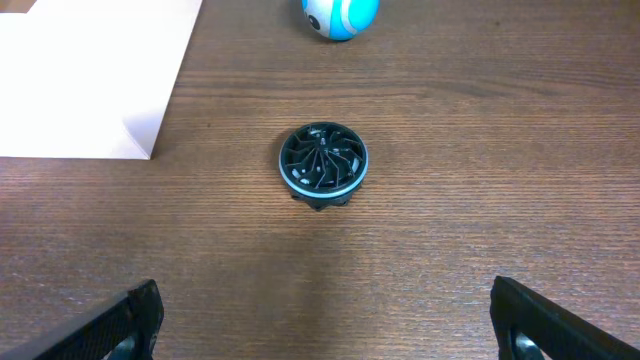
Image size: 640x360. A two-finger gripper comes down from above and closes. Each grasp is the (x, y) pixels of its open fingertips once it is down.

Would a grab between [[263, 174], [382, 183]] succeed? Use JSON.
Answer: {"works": true}

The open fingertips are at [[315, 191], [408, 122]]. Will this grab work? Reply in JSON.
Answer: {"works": false, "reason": "finger_hits_object"}

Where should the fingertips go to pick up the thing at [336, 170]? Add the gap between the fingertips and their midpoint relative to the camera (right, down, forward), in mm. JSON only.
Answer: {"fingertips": [[264, 173], [381, 172]], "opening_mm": 74, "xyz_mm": [3, -4, 205]}

